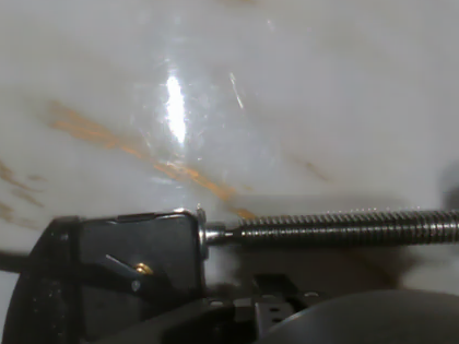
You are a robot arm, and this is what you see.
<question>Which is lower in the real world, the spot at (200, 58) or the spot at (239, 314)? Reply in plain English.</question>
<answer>The spot at (200, 58) is lower.</answer>
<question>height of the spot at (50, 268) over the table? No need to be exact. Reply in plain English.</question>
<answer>Its height is 21 millimeters.</answer>
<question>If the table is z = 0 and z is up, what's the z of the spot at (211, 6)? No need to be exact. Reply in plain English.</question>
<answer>It's 0 millimeters up.</answer>
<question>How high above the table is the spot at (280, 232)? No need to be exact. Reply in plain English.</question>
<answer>It's 16 millimeters up.</answer>
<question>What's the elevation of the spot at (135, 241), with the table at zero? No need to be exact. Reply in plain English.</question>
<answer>It's 26 millimeters up.</answer>
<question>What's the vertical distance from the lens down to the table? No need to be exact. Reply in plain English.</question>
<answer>The camera is at 245 millimeters.</answer>
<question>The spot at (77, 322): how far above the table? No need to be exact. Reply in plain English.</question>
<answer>Its height is 22 millimeters.</answer>
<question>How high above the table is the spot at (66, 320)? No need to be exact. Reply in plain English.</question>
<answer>Its height is 20 millimeters.</answer>
